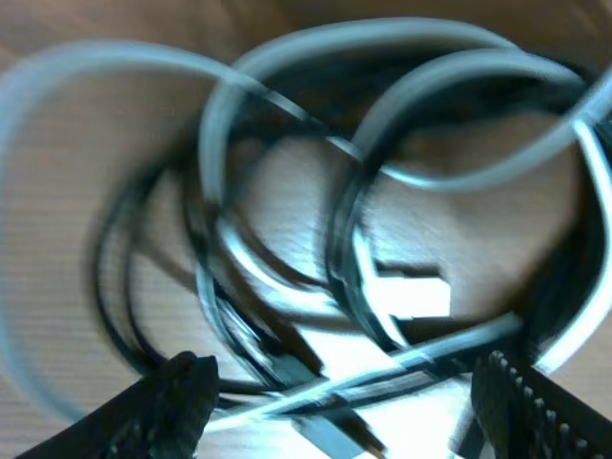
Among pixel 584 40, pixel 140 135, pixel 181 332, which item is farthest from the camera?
pixel 181 332

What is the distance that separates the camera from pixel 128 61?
12.2 cm

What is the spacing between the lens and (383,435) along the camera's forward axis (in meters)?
0.16

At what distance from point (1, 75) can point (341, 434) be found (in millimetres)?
161

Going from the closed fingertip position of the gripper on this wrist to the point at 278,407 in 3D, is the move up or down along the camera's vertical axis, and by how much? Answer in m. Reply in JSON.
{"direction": "down", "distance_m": 0.033}

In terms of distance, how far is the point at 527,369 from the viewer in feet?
0.26

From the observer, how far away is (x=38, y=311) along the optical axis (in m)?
0.15

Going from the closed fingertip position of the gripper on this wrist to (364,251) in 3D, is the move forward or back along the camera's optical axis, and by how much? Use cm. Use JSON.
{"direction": "forward", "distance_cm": 3.8}

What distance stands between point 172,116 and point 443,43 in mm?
80

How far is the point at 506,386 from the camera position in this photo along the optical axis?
0.08 meters

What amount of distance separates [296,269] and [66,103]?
0.276ft

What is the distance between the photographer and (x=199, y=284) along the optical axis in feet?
0.47

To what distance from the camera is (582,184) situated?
0.387 ft

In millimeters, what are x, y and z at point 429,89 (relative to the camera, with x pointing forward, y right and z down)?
(114, 35, -40)

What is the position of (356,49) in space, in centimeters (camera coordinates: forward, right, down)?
(11.4, 1.4, -5.0)

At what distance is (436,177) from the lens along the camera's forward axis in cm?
12.3

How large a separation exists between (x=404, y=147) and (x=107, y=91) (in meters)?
0.09

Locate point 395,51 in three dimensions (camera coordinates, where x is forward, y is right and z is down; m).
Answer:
(0.113, 0.025, -0.049)

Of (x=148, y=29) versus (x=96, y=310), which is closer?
(x=148, y=29)

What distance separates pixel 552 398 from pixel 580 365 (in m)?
0.09

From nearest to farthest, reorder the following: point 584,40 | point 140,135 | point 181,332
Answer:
point 584,40 → point 140,135 → point 181,332

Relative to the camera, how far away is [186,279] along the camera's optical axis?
0.14 meters

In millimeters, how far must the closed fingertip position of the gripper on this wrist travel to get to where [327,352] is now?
53

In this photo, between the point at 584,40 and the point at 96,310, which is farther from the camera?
the point at 96,310

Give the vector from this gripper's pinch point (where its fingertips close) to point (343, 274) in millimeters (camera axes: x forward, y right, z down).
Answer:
(41, 4, -19)

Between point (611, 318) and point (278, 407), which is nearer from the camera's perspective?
point (611, 318)
